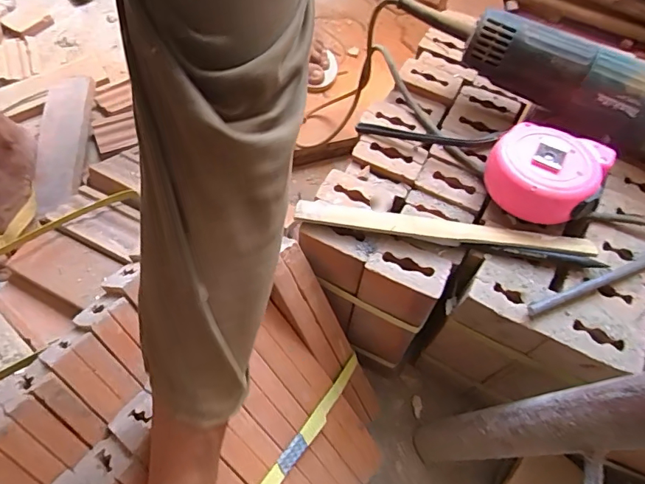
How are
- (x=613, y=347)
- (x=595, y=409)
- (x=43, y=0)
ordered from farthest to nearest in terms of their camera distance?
(x=43, y=0)
(x=613, y=347)
(x=595, y=409)

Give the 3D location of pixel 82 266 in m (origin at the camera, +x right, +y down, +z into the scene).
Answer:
(-0.264, 0.027, 0.527)

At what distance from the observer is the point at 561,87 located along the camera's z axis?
1.355ft

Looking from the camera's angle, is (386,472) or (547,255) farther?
(386,472)

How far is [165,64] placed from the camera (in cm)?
20.6

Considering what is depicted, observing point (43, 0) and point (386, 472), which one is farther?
point (43, 0)

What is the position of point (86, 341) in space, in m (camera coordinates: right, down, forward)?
(-0.188, 0.080, 0.382)

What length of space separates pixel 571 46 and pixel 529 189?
0.14 metres

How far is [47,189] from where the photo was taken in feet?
2.11

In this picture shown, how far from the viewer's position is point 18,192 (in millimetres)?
593

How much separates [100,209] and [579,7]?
85.1 cm

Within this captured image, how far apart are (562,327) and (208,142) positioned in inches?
11.62

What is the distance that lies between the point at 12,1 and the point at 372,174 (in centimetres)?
82.5

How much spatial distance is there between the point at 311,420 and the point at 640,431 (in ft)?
0.83

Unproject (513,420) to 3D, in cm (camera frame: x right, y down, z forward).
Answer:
(14.9, 13.9, 38.1)

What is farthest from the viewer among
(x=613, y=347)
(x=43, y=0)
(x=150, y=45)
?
(x=43, y=0)

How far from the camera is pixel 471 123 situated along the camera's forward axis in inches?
18.50

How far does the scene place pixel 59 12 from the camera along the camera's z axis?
0.86 m

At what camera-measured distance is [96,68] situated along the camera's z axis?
2.563 feet

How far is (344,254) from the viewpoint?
398 mm

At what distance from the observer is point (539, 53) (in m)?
0.41

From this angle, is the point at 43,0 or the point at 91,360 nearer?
the point at 91,360

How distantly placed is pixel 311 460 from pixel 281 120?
1.079ft
